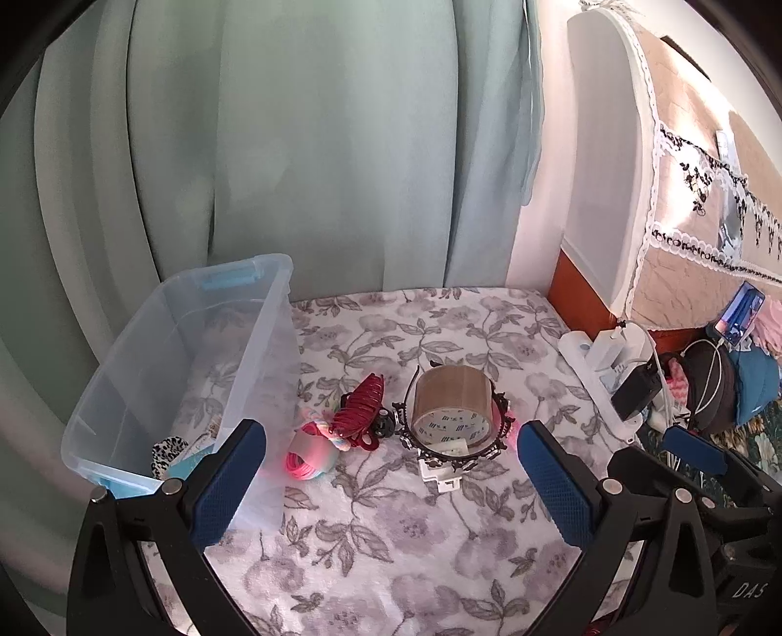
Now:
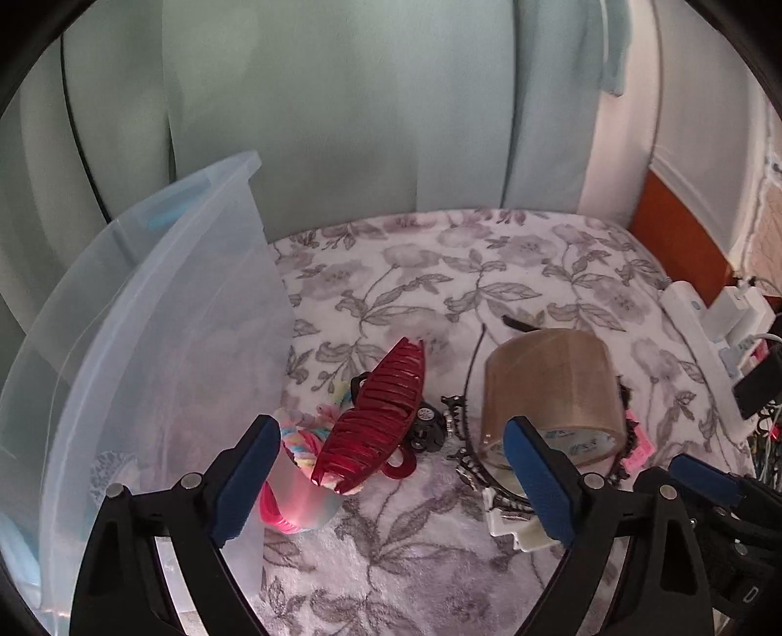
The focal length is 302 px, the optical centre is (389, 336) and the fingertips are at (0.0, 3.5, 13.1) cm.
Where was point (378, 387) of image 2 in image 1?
[356, 397]
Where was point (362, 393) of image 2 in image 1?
[347, 401]
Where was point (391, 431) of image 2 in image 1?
[363, 419]
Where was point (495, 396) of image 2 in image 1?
[418, 398]
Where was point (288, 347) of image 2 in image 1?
[297, 380]
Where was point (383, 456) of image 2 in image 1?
[359, 434]
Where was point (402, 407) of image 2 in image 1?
[370, 407]
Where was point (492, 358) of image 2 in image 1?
[419, 380]
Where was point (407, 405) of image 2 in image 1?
[373, 406]
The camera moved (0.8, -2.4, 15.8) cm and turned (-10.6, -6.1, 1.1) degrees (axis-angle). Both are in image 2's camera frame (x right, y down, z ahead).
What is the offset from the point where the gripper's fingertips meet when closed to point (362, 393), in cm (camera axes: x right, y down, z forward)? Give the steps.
Match in image 1: (347, 401)
Lens distortion: small
Corrected for the turn = (347, 401) rotated by (10.6, 6.1, -1.1) degrees = (381, 344)
Shift in y = 344 - 393 = -49 px
Pixels from centre = 344 - 336 = 8 px
Depth = (focal length · move down - pixels from centre · move ahead) / shift = (302 · (-2.4) - 8 · 15.8) / (-49) = (-724.8 - 126.4) / (-49) = -851.2 / (-49) = 17.4 cm
Right of the camera = (x - centre x) · depth / focal length = (362 - 389) · 17.4 / 302 = -1.6 cm
Down from the camera = (y - centre y) · depth / focal length = (393 - 336) · 17.4 / 302 = 3.3 cm
From the fingertips = (right, down, depth) - fingertips = (-1.6, 3.3, 17.4) - (0.0, 3.5, 13.1) = (-1.6, -0.2, 4.3) cm
Between the fingers? no
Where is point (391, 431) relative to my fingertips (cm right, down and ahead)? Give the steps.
Match in image 1: (363, 419)
Lens distortion: small
Corrected for the turn = (363, 419) rotated by (10.6, 6.1, -1.1) degrees = (397, 361)
Shift in y = 361 - 431 = -70 px
Pixels from centre = 361 - 336 = 25 px
Depth = (focal length · move down - pixels from centre · move ahead) / shift = (302 · (-2.4) - 25 · 15.8) / (-70) = (-724.8 - 395) / (-70) = -1119.8 / (-70) = 16.0 cm
Right of the camera ≈ 0.1 cm
Down from the camera ≈ 5.2 cm
From the fingertips = (right, down, depth) - fingertips = (0.1, 5.2, 16.0) - (0.0, 3.5, 13.1) = (0.1, 1.7, 2.9) cm
Between the fingers? no
